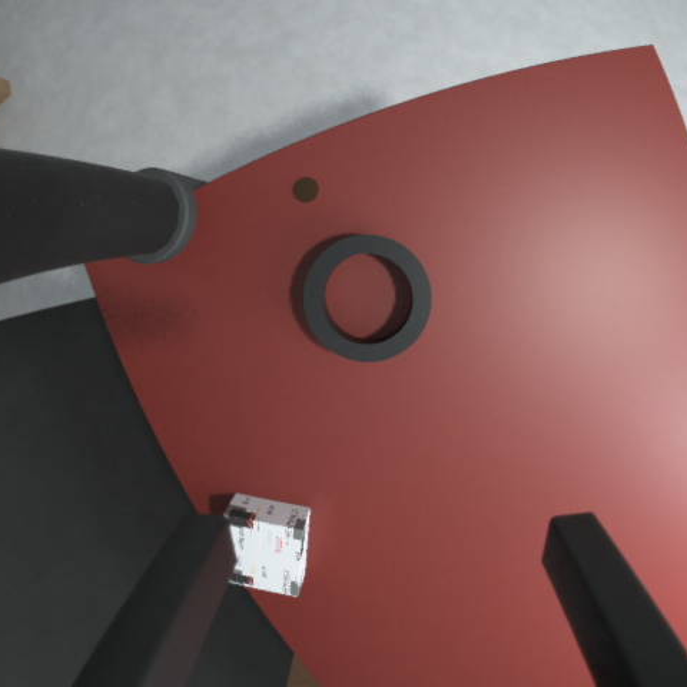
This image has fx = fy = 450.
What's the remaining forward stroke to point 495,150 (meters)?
0.308 meters
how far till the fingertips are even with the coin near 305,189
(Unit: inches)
12.1 inches
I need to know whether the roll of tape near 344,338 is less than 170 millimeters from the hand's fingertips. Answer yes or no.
no
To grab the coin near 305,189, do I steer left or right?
left
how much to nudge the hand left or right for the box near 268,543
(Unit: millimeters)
119 millimeters left
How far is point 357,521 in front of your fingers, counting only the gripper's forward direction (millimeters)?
308 millimeters
